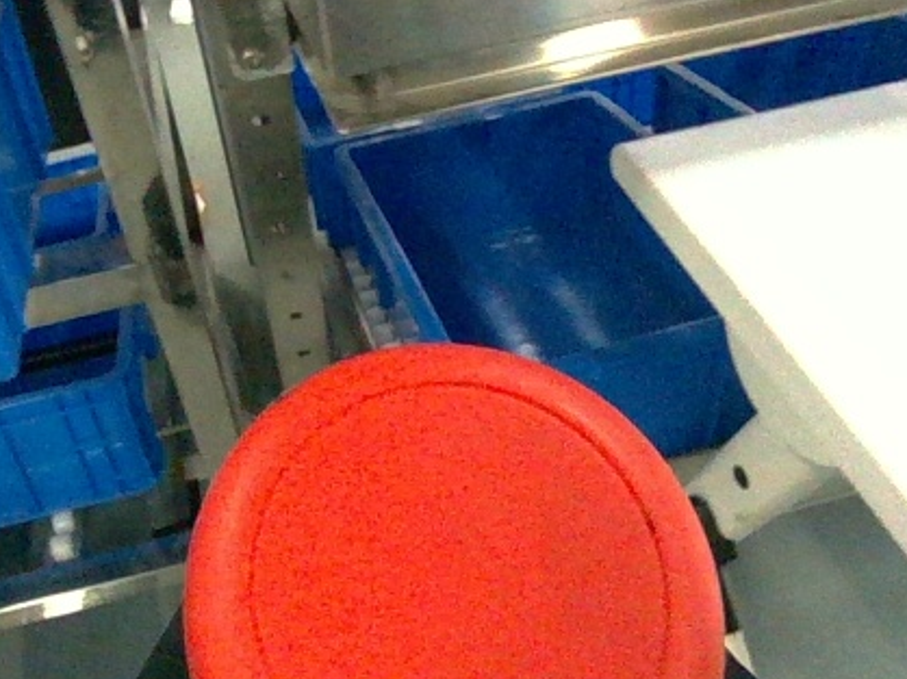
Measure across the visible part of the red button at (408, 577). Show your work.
True span ≈ 3.9 cm
Edge pixels: (187, 577), (717, 577)
Apparent span = 717 - 187 = 530 px
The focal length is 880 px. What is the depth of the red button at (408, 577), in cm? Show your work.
Depth = focal length * true span / apparent span = 880 * 3.9 / 530 = 6.5 cm
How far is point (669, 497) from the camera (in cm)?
6.5
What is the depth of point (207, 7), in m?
0.543
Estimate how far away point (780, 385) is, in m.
0.436
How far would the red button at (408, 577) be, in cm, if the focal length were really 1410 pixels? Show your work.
Depth = focal length * true span / apparent span = 1410 * 3.9 / 530 = 10.4 cm
